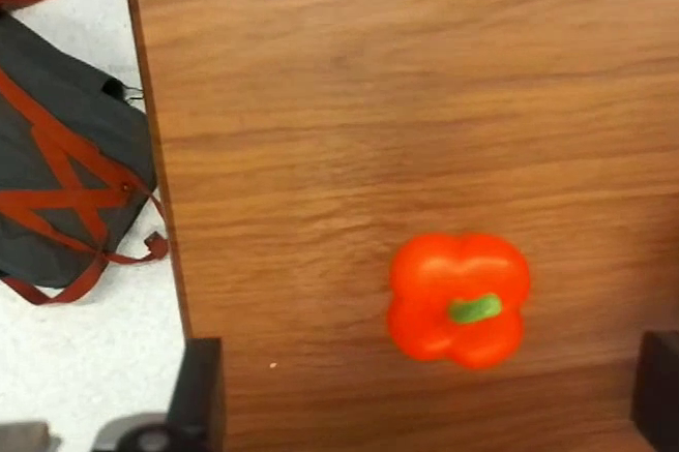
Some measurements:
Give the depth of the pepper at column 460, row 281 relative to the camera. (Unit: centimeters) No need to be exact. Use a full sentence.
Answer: The depth of the pepper at column 460, row 281 is 25 centimeters.
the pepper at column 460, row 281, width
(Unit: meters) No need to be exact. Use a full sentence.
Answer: A gripper closing on the pepper at column 460, row 281 needs an opening of about 0.04 meters.
